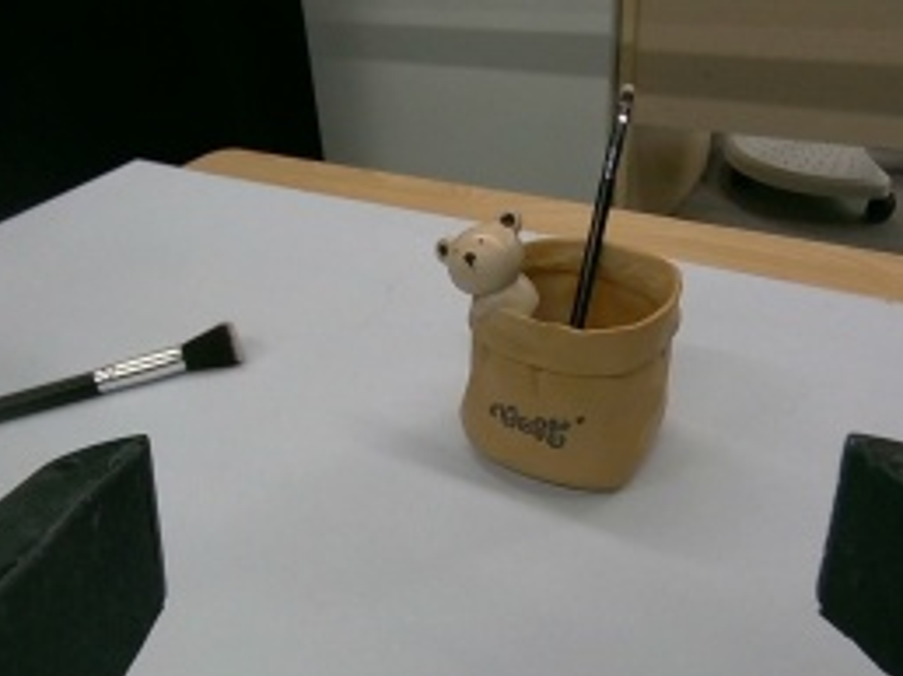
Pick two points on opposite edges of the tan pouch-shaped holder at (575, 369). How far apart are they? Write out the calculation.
Real span ≈ 7.2 cm
Edge pixels: (472, 349), (666, 377)
Span in pixels = √((666 - 472)² + (377 - 349)²) = 196 px
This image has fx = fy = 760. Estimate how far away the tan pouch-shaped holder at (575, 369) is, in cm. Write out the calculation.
Depth = focal length × real span / span in pixels = 760 × 7.2 / 196 = 27.9 cm
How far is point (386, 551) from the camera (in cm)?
28.8
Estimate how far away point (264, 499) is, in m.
0.318
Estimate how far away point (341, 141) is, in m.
1.813
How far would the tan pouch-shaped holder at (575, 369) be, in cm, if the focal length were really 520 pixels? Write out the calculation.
Depth = focal length × real span / span in pixels = 520 × 7.2 / 196 = 19.1 cm
